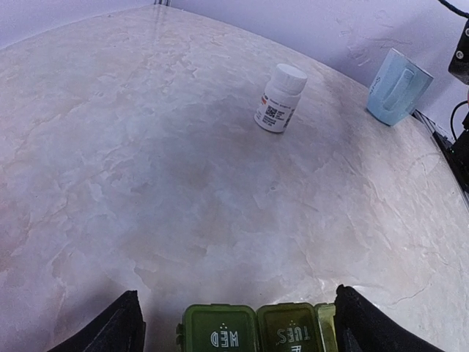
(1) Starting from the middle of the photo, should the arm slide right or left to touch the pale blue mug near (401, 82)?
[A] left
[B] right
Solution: B
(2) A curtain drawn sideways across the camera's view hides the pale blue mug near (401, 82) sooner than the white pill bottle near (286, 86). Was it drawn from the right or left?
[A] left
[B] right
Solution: B
